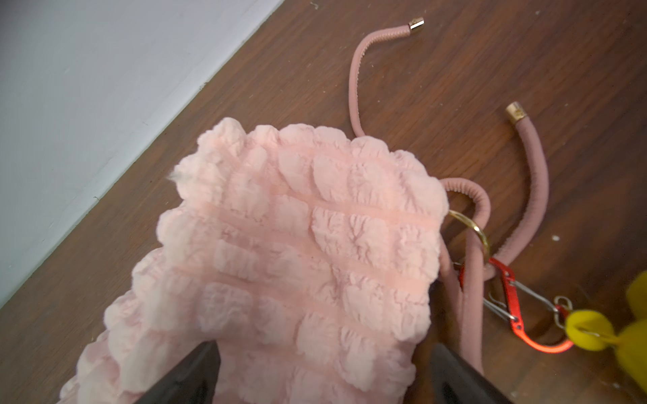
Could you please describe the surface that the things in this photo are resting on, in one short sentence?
They are resting on a dark brown surface that looks like wood.
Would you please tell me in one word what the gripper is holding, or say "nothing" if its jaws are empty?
Nothing
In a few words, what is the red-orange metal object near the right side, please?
A carabiner clip
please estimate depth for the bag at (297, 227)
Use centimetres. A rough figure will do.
The range from the camera to the bag at (297, 227) is 11 cm.
